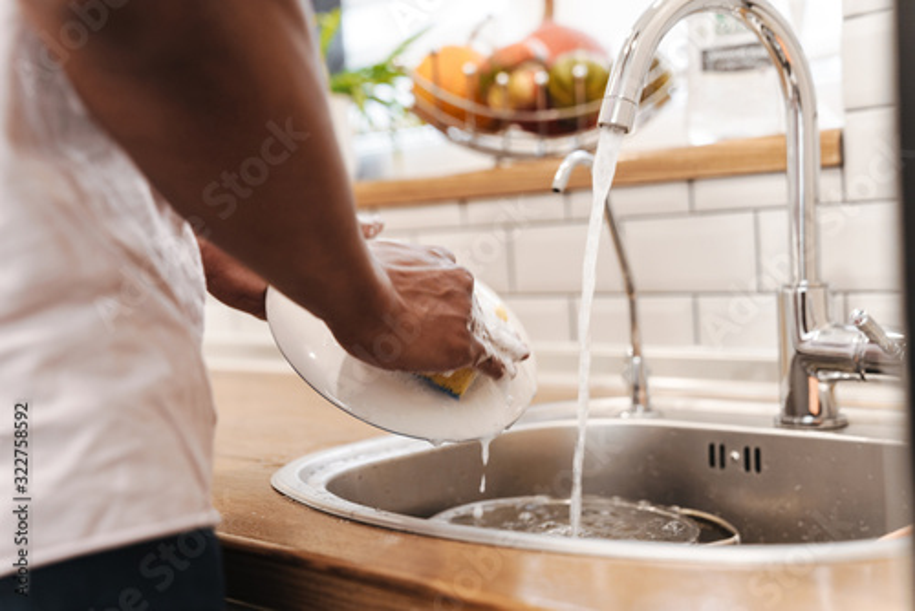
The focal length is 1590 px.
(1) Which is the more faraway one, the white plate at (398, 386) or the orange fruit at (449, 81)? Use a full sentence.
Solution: Of the two, the white plate at (398, 386) and the orange fruit at (449, 81), the farther is the orange fruit.
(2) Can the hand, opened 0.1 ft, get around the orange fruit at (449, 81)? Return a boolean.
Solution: false
